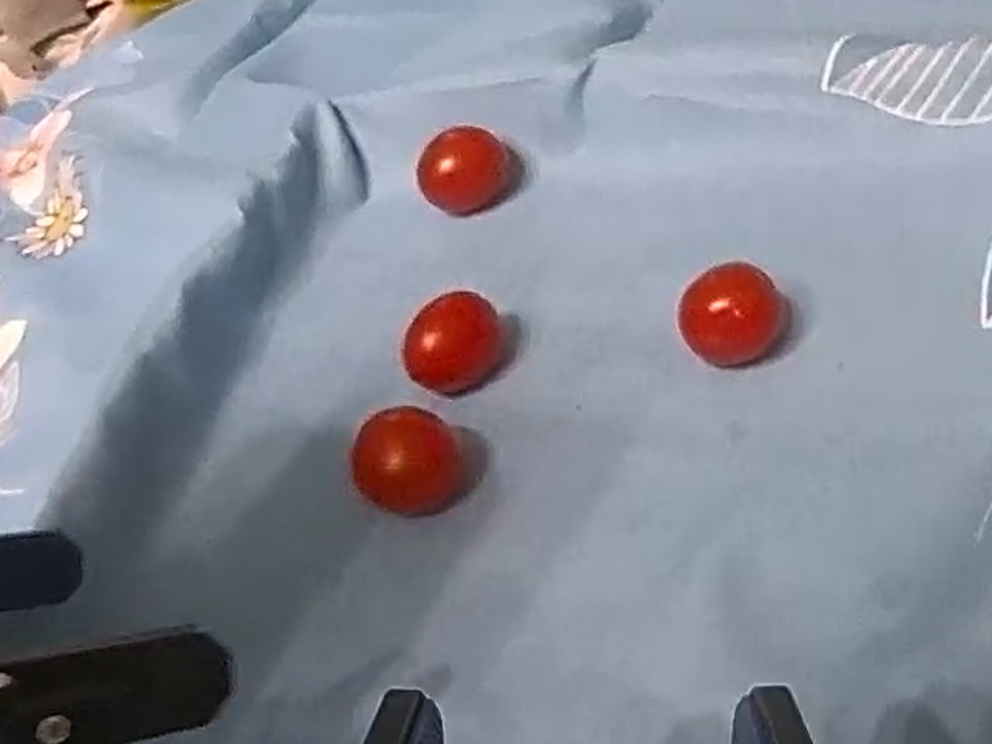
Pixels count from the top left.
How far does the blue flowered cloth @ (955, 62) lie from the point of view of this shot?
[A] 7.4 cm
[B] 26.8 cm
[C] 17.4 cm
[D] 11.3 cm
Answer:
B
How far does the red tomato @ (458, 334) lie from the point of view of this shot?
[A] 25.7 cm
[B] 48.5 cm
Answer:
A
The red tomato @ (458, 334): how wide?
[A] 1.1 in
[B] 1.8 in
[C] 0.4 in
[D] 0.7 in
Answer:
A
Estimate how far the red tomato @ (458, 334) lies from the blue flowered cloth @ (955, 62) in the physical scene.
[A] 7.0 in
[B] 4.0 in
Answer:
A
